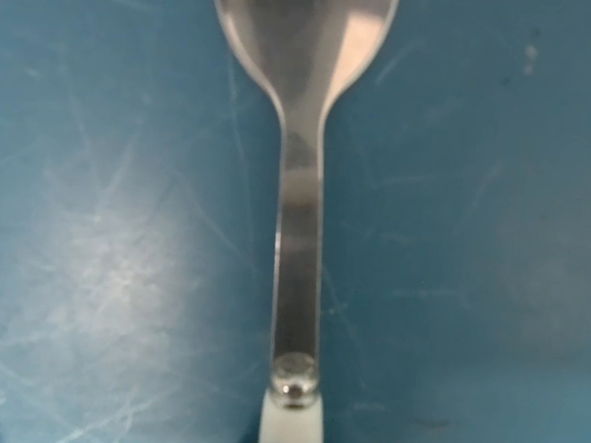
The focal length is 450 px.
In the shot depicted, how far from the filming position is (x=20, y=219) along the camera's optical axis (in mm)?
72

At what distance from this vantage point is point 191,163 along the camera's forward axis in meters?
0.068

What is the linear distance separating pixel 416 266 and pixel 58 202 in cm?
5.8

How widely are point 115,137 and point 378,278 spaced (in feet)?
0.152

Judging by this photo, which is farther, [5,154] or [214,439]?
[214,439]

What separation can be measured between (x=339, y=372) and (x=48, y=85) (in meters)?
0.065

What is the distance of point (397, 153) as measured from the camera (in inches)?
2.65

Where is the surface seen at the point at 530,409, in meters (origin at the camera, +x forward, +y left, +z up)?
(0.088, -0.046, -0.034)

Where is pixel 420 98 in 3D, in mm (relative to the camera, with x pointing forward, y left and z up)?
(64, -18, 16)

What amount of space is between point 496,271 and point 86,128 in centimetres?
6.8

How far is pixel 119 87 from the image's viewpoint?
6.4 cm

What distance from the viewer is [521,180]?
0.227ft

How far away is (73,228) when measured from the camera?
0.073 metres

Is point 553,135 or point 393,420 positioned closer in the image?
point 553,135

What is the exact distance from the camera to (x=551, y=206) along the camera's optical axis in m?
0.071

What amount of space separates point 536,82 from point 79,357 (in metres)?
0.087

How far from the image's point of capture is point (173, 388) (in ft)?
0.281

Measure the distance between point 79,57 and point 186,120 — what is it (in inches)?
0.63

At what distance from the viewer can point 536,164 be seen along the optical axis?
0.068m

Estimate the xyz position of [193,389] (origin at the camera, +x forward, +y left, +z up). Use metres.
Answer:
(0.086, 0.020, -0.030)

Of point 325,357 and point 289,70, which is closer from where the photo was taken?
point 289,70
